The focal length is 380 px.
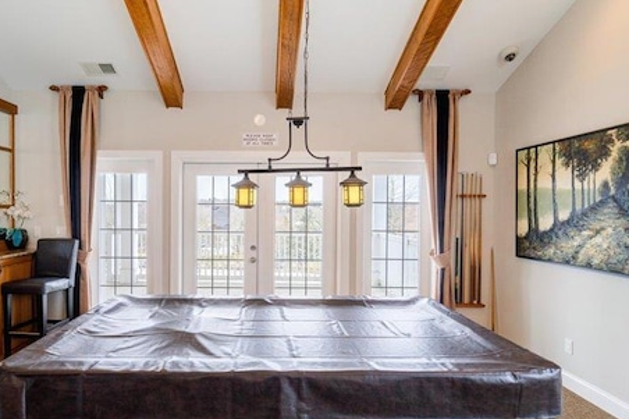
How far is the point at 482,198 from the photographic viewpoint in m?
4.31

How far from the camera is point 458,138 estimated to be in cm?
425

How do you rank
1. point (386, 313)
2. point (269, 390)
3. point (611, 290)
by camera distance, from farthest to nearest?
point (611, 290)
point (386, 313)
point (269, 390)

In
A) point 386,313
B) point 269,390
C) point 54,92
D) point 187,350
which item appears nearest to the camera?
point 269,390

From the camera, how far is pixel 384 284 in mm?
4245

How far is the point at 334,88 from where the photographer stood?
411cm

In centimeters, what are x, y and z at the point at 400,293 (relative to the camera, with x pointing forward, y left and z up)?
(426, -92, -93)

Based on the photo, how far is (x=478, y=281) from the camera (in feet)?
14.0

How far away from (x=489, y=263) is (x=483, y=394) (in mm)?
3014

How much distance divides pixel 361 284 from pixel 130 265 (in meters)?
2.54

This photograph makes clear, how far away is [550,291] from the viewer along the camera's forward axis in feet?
11.7

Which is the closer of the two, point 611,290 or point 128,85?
point 611,290

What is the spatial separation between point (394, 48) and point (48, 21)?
307cm

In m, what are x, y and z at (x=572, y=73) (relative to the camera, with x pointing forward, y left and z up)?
(3.40, -2.06, 1.09)

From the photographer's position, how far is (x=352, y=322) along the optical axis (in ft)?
7.35

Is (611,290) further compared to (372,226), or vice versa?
(372,226)

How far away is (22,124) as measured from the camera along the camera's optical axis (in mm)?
3824

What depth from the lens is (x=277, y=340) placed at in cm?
188

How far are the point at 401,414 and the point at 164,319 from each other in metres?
1.39

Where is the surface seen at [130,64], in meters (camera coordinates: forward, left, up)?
(3.61, 1.81, 1.41)

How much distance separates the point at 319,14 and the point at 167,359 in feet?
9.62

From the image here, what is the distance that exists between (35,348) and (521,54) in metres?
4.44
